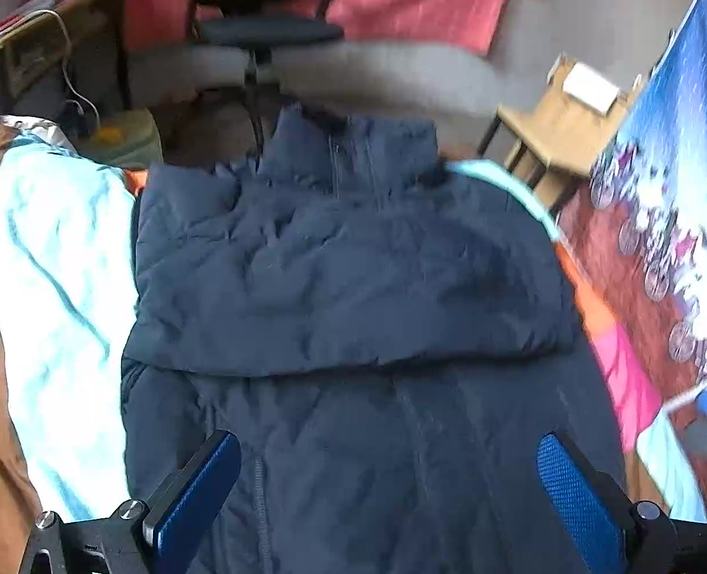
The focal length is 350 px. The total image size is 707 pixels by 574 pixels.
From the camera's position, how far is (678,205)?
2.016 ft

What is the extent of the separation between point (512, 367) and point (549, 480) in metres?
0.234

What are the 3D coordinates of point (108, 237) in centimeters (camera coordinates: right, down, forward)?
(-23.3, -5.5, 27.5)

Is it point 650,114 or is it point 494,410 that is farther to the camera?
point 650,114

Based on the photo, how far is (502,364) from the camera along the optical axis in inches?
11.72

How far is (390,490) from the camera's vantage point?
21.5 cm

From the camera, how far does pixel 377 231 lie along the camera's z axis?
29.3 centimetres

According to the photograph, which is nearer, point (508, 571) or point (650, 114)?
point (508, 571)

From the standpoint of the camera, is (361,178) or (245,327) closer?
(245,327)

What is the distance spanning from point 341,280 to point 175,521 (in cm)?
21.3

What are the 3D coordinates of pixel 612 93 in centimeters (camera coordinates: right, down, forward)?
(87.2, -73.0, 85.6)

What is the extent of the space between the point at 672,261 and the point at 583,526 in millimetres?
982

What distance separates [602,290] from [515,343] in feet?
2.875

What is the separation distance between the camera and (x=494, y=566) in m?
0.185

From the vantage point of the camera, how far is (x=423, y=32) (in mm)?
1423

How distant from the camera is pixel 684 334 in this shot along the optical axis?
23.90 inches

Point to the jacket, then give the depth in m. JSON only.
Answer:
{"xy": [350, 313], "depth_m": 0.249}

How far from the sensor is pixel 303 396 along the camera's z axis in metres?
0.250
